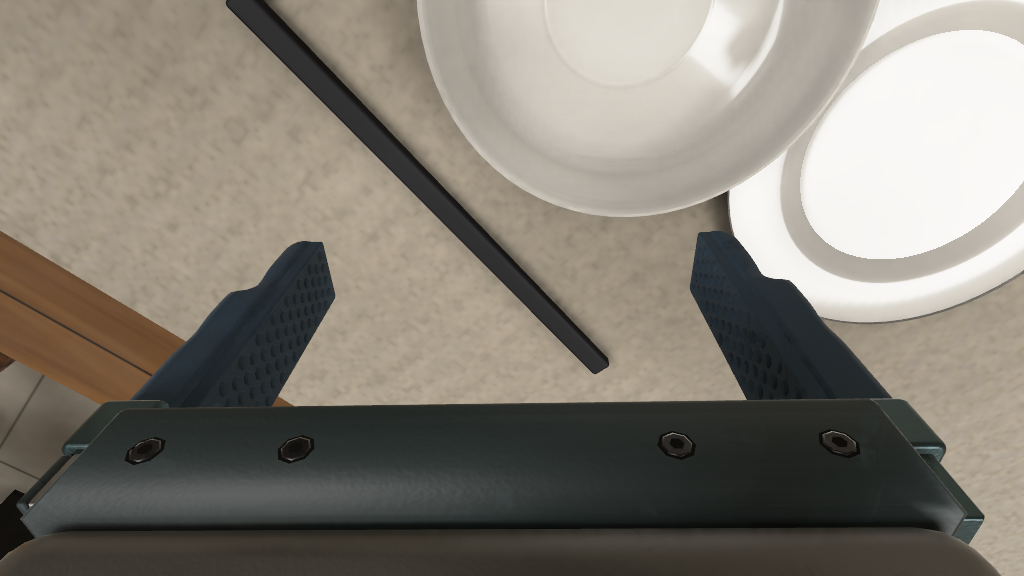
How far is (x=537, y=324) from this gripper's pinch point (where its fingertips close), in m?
0.150

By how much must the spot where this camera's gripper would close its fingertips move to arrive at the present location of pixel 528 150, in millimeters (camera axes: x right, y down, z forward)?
(8, -52, 66)

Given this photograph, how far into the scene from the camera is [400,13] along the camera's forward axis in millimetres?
229

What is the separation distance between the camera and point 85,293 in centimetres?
31.6

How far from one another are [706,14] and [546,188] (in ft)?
0.319

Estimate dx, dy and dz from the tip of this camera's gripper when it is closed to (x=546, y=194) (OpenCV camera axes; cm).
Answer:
(1.5, -3.2, 5.8)

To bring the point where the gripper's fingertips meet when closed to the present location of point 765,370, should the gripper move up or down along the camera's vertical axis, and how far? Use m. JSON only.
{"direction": "down", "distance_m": 0.024}

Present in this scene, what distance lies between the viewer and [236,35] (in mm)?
235

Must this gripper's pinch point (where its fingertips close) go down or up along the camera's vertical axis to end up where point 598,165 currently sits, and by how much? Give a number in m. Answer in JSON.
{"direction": "up", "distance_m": 0.048}

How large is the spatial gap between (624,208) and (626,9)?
0.268 ft

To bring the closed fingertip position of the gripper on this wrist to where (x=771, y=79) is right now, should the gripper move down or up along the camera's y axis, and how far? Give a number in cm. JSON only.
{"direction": "up", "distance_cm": 7.9}

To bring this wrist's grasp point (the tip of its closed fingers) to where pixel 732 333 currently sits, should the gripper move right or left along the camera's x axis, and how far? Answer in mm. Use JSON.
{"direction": "right", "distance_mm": 55}

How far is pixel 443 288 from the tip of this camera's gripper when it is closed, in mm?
141

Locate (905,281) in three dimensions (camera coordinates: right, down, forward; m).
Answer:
(0.205, -0.003, 0.278)

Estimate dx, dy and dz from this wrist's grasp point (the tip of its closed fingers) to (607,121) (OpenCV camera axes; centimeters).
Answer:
(4.3, -6.7, 7.5)

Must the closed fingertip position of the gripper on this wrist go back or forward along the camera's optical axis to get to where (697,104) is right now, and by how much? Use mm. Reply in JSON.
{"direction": "forward", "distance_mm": 69}

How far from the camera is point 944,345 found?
31.2 cm

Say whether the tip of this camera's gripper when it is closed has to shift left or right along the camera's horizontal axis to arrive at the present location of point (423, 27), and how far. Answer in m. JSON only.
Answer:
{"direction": "left", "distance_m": 0.031}

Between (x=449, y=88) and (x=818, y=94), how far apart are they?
139 millimetres

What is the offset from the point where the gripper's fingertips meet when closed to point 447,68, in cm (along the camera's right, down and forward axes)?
(-2.4, -7.6, 3.8)
